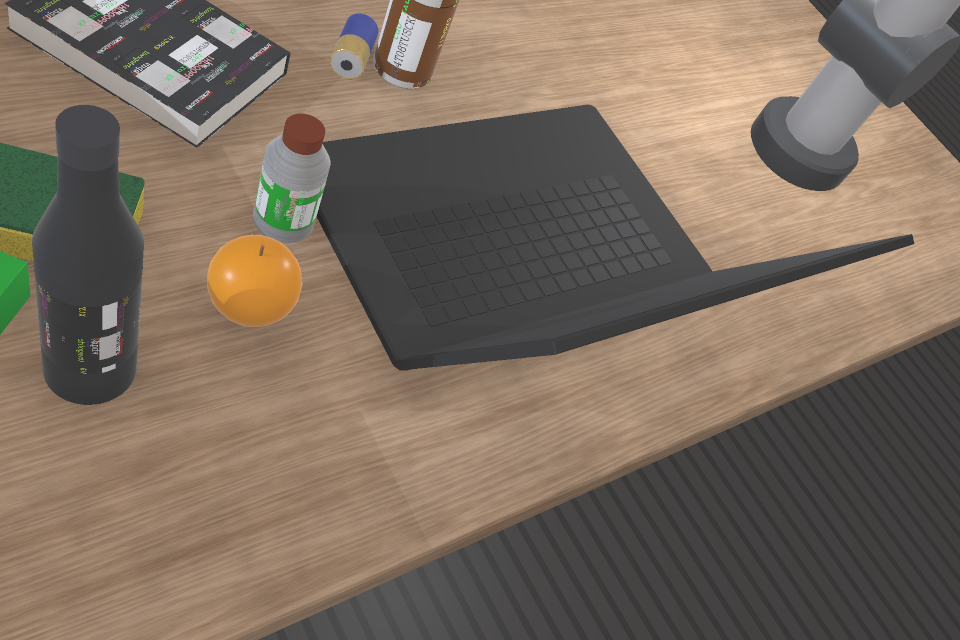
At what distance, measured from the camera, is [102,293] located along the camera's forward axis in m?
0.539

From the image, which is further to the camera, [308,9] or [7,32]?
[308,9]

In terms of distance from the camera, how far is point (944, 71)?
282.9cm

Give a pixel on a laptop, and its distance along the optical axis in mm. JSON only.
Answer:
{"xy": [522, 240], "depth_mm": 833}

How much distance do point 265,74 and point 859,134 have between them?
2.336ft

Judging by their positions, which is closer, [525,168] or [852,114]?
[525,168]

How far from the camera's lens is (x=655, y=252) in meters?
0.879

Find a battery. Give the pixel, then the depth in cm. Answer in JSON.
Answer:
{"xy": [354, 46], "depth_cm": 88.0}

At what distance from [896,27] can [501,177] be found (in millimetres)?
402

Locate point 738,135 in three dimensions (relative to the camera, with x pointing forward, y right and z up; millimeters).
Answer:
(1052, 289, 206)

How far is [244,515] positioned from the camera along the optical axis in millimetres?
624

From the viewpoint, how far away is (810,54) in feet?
3.954

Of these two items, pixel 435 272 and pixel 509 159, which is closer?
pixel 435 272

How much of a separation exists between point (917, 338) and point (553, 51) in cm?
48.6

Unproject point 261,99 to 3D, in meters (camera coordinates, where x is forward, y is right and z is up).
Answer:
(0.849, -0.197, 0.199)

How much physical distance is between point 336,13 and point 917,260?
67.2 cm

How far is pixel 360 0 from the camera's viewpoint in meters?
0.976

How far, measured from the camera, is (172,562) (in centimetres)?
59.2

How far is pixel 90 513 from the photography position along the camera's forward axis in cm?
59.3
